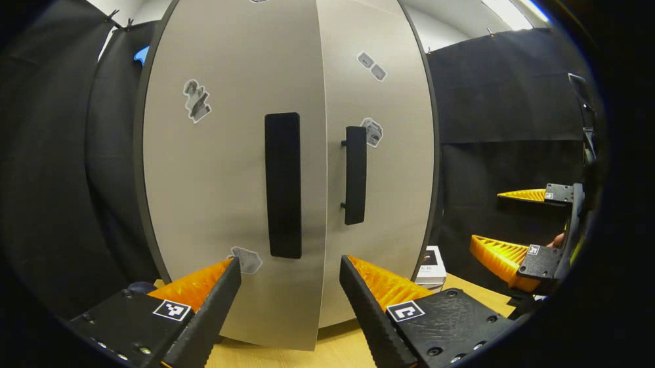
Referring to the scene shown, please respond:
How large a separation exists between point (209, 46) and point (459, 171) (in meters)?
1.188

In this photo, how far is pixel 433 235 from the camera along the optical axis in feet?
3.565

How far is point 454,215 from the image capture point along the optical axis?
3.403 ft

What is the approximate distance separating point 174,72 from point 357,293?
271 millimetres

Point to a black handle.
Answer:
[283,186]

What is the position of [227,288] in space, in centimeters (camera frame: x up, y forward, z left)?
(-7.4, 10.2, 5.7)

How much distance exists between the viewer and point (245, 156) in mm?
162

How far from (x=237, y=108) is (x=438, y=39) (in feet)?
5.017

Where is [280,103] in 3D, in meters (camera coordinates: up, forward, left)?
(0.073, 0.153, 0.036)

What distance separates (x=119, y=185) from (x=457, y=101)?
1585mm

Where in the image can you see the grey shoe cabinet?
(384, 61)

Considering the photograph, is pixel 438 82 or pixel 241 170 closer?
pixel 241 170

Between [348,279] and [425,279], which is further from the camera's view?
[425,279]

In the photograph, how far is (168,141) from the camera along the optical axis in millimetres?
159

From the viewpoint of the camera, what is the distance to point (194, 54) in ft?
0.461

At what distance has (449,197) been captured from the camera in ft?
3.369

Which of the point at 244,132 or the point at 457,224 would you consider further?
the point at 457,224

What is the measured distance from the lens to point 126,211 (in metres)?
0.496

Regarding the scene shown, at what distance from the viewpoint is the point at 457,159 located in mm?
968
